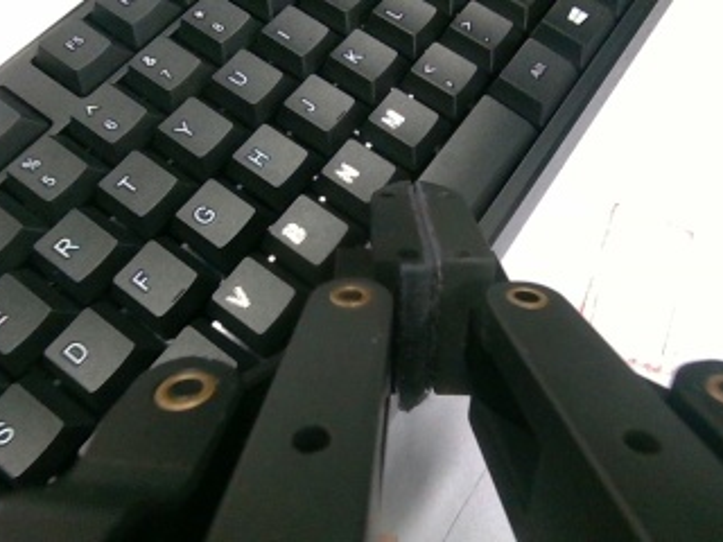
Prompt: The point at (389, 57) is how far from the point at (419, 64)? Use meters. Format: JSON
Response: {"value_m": 0.008}

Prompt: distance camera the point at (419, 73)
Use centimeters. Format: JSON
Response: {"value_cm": 12.5}

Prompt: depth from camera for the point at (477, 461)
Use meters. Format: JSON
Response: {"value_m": 0.112}

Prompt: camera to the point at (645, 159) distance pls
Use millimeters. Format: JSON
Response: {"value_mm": 140}

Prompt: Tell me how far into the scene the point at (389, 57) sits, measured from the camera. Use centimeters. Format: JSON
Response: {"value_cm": 12.6}

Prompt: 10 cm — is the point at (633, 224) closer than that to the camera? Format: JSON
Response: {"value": false}

